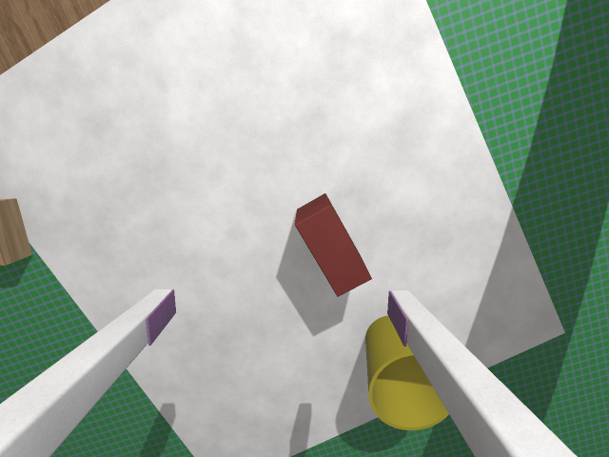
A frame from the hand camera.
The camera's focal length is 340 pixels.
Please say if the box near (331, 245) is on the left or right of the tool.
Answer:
It's right for the box near (331, 245).
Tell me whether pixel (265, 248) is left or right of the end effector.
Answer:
Left for pixel (265, 248).
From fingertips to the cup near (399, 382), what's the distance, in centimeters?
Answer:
Something like 22.3 cm.
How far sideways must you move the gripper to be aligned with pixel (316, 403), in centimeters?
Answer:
Around 2.5 cm right.
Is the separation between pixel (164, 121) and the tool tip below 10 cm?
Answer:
No.
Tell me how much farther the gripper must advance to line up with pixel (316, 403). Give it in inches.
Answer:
Approx. 6.6 in.
